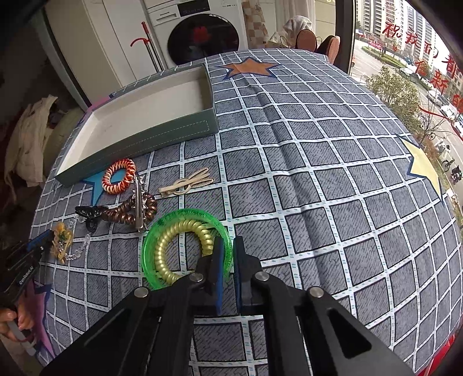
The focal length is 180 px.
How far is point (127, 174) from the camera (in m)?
0.186
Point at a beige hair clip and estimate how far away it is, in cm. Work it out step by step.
Location: (198, 179)
Edge pixels: (160, 193), (209, 174)
Apparent size = sqrt((209 - 160)^2 + (193 - 174)^2) = 53 px
True size: about 5.2 cm
Depth = focal length * true size / apparent size = 180 * 5.2 / 53 = 17.7 cm
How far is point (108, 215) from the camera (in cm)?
14.3
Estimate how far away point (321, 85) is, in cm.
24.1
